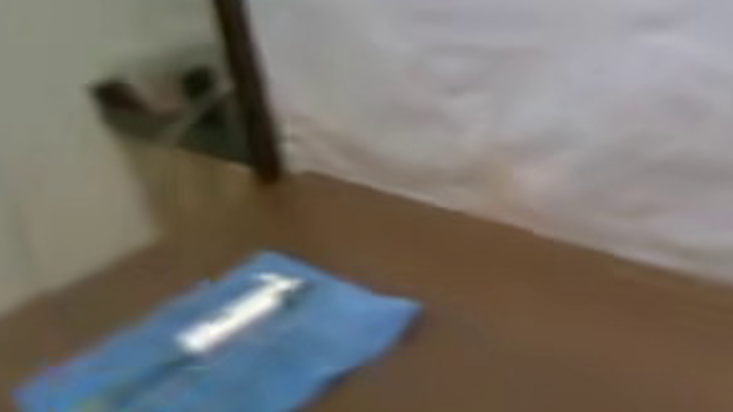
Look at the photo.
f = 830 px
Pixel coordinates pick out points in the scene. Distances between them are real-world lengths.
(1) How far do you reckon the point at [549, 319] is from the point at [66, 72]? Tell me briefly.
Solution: About 1.465 m.
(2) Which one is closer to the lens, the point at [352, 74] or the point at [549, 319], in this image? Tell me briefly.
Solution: It looks like the point at [549, 319] is nearer.
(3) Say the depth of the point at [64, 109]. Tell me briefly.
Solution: It's about 1.944 m away.
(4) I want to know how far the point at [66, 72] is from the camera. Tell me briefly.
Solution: About 1.930 m from the camera.
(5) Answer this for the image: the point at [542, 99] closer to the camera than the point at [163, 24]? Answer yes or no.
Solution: Yes.
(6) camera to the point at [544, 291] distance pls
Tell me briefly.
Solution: Maybe 0.820 m.
